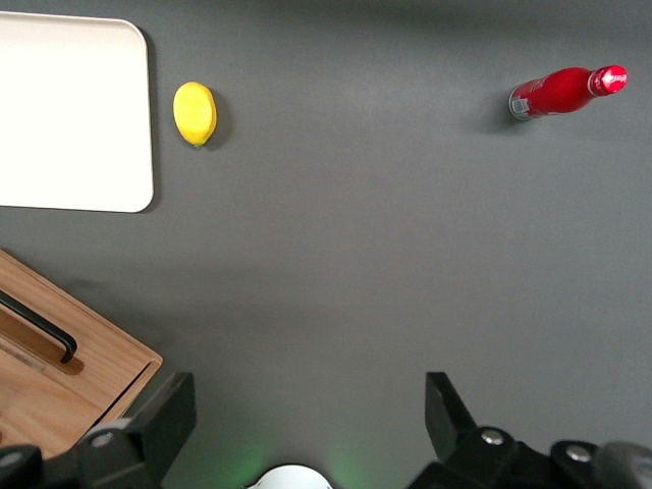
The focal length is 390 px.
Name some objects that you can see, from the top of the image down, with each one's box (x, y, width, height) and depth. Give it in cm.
1. white tray: [0, 12, 153, 200], 57.5 cm
2. red bottle: [509, 65, 119, 55], 44.8 cm
3. yellow lemon: [173, 82, 45, 66], 53.4 cm
4. wooden drawer box: [0, 251, 162, 206], 45.7 cm

